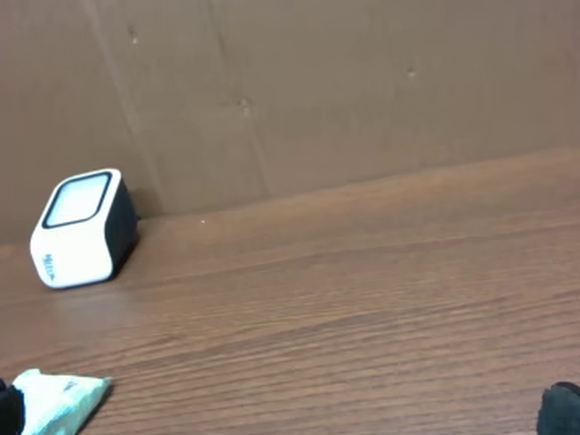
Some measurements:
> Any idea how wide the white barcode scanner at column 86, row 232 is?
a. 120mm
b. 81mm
a
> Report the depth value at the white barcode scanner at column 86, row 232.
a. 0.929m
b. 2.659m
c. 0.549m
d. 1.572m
c
